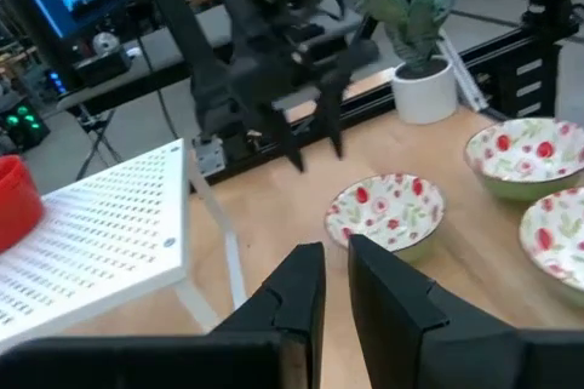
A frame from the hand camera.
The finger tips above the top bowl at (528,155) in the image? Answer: No.
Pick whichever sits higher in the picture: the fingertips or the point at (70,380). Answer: The fingertips.
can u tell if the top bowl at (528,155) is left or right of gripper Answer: Right.
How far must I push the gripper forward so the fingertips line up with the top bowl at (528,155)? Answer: 337 millimeters.
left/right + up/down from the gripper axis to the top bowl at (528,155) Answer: 260 millimeters to the right / 72 millimeters down.
